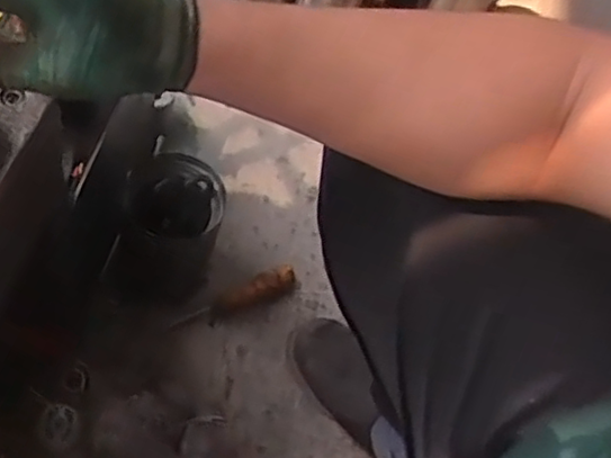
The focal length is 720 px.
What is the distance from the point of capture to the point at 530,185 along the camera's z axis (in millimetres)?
461

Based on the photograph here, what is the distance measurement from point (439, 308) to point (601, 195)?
0.131 meters

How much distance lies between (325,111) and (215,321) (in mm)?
553

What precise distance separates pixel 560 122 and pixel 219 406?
57.3cm

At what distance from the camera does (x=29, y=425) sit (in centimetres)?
78.9

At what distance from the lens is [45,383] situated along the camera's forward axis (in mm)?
806

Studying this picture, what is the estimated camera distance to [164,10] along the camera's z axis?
389mm

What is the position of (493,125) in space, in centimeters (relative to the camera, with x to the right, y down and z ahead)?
(9.7, -5.9, 43.3)

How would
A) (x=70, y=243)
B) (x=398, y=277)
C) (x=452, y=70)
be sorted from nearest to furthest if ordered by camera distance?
1. (x=452, y=70)
2. (x=398, y=277)
3. (x=70, y=243)

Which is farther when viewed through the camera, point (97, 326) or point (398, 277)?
point (97, 326)

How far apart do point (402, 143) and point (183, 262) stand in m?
0.520

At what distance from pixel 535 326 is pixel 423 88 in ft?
0.658

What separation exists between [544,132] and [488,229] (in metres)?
0.093

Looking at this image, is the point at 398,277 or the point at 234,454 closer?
the point at 398,277

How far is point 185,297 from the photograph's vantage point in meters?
0.919

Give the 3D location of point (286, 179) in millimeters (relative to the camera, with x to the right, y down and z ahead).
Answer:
(-35, -73, 1059)

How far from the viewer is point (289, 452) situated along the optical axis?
2.854 ft

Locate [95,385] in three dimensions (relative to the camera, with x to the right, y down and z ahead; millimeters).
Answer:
(-253, 188, 837)

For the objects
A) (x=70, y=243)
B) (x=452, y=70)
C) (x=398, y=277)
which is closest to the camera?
(x=452, y=70)

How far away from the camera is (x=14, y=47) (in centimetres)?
35.5

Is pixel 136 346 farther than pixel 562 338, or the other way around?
pixel 136 346

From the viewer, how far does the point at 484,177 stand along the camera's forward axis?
0.461 m

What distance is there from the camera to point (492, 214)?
0.501 m
